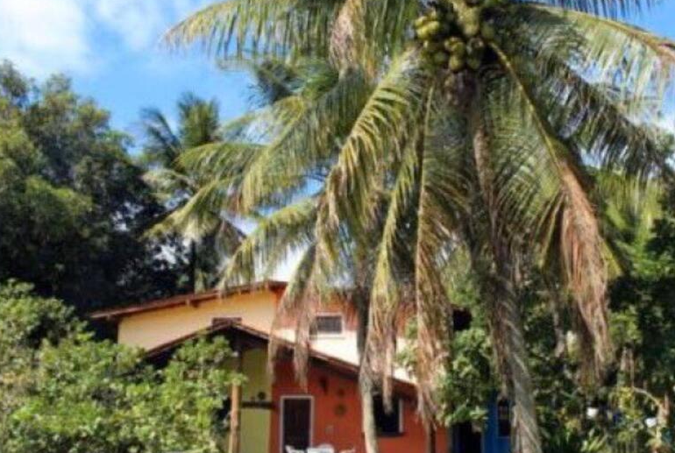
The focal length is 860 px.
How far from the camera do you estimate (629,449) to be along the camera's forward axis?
17524mm

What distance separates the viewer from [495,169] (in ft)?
34.5

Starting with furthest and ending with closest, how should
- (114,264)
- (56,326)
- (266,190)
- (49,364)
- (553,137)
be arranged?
(114,264)
(56,326)
(49,364)
(266,190)
(553,137)

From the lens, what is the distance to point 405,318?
37.7 ft

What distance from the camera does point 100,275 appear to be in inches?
1178

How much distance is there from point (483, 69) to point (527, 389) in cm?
402

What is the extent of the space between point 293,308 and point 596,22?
614 cm

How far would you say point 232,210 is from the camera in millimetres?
18489

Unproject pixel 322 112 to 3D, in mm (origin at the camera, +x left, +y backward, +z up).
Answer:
(196, -11210, 1475)

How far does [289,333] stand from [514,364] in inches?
539

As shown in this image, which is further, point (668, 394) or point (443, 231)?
point (668, 394)

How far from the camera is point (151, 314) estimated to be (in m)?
26.5

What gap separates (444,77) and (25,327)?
35.8 feet

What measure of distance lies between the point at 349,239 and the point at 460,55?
2.67m

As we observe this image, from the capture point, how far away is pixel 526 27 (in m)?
10.4

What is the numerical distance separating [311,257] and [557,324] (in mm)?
4755

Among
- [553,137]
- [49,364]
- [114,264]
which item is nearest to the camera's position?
[553,137]

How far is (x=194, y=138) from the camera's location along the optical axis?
2761 centimetres

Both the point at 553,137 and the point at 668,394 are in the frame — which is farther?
the point at 668,394

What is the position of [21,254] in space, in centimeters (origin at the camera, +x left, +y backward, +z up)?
(980, -2719, -88)

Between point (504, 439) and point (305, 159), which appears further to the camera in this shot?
point (504, 439)

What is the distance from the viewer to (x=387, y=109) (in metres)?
10.3

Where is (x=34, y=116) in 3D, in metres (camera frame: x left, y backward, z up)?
(10.09, -29.32, 3.65)
